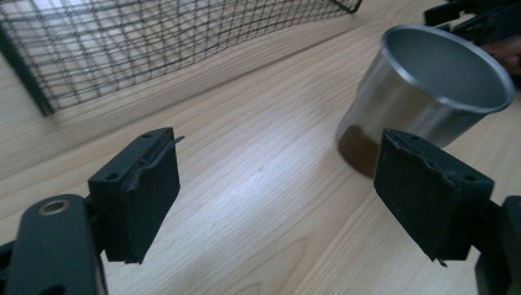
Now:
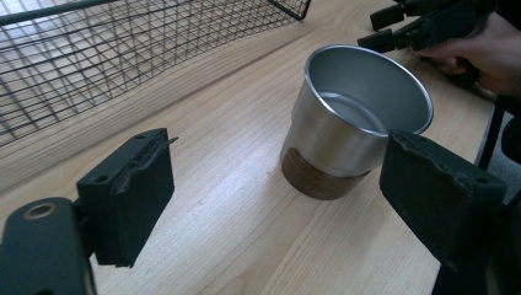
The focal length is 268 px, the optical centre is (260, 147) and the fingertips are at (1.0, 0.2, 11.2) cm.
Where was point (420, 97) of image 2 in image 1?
[496, 80]
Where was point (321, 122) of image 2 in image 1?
[395, 94]
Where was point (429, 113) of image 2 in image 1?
[507, 94]
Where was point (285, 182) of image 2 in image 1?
[341, 160]
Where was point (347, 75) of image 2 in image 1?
[419, 55]
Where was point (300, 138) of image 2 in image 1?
[366, 113]
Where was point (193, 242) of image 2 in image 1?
[255, 204]
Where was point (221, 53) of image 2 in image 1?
[277, 38]
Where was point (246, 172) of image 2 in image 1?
[303, 147]
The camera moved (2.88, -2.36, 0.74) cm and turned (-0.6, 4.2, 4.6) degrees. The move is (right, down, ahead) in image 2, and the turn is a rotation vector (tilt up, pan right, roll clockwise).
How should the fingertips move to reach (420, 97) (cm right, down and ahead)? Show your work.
Match in image 1: (496, 80)
Lens distortion: small
Corrected for the turn = (496, 80) rotated by (0.6, -4.2, -4.6) degrees = (458, 64)
Shift in x = 458 - 420 = 38 px
Pixels from centre = 458 - 260 = 198 px
Depth = (focal length · move right - pixels from centre · move ahead) / shift = (268 · 2.88 - 198 · 0.74) / 38 = (771.84 - 146.52) / 38 = 625.32 / 38 = 16.5 cm
Right of the camera = (x - centre x) · depth / focal length = (420 - 260) · 16.5 / 268 = 9.9 cm
Down from the camera = (y - centre y) · depth / focal length = (97 - 147) · 16.5 / 268 = -3.1 cm
Offset = (right, down, depth) - fingertips = (9.9, -3.1, 16.5) - (1.0, 0.2, 11.2) = (8.9, -3.3, 5.3) cm
Would the fingertips close on that exact spot? no
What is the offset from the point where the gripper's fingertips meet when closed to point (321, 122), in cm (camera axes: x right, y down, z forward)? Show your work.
Match in image 1: (395, 94)
Lens distortion: small
Corrected for the turn = (395, 94) rotated by (0.6, -4.2, -4.6) degrees = (367, 83)
Shift in x = 367 - 321 = 46 px
Pixels from centre = 367 - 260 = 107 px
Depth = (focal length · move right - pixels from centre · move ahead) / shift = (268 · 2.88 - 107 · 0.74) / 46 = (771.84 - 79.18) / 46 = 692.66 / 46 = 15.1 cm
Right of the camera = (x - centre x) · depth / focal length = (321 - 260) · 15.1 / 268 = 3.4 cm
Down from the camera = (y - centre y) · depth / focal length = (122 - 147) · 15.1 / 268 = -1.4 cm
Offset = (right, down, depth) - fingertips = (3.4, -1.4, 15.1) - (1.0, 0.2, 11.2) = (2.4, -1.6, 3.9) cm
Would the fingertips close on that exact spot? no
